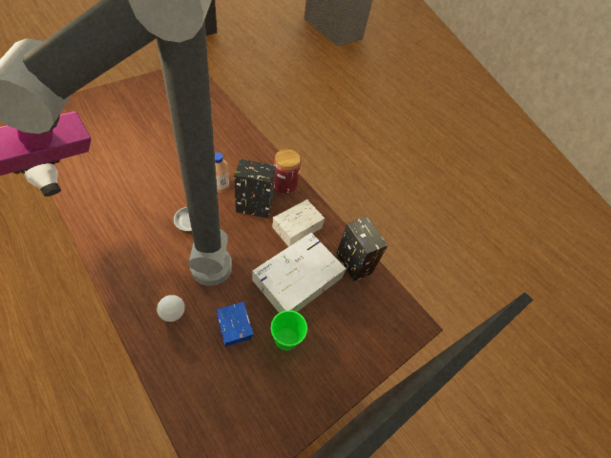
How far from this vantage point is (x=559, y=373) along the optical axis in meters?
1.822

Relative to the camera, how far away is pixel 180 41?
0.450 m

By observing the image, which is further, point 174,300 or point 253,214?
point 253,214

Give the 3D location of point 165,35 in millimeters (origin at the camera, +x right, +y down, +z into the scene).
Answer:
(-166, -229, 445)

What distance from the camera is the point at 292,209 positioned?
1085 millimetres

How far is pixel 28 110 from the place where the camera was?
0.468 meters

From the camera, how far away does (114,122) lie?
1.268 m

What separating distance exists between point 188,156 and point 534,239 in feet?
7.578

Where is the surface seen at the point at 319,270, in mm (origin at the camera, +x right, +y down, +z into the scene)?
(36, 108, 976)

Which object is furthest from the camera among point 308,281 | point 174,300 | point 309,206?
point 309,206

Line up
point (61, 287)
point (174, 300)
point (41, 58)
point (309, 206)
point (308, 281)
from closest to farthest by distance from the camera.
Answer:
point (41, 58)
point (174, 300)
point (308, 281)
point (309, 206)
point (61, 287)

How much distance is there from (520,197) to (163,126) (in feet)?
7.435

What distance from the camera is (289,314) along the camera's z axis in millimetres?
887

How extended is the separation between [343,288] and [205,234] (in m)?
0.406

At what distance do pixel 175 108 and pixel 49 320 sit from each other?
1.583 meters

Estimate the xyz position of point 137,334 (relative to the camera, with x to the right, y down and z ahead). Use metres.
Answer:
(-0.394, 0.248, 0.881)

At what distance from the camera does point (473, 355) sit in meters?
0.648

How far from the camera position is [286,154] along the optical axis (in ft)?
3.647

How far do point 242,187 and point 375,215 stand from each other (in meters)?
1.363

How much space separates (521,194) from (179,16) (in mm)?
2617

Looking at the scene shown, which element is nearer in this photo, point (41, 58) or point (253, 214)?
point (41, 58)

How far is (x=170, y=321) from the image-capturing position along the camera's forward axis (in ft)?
2.885
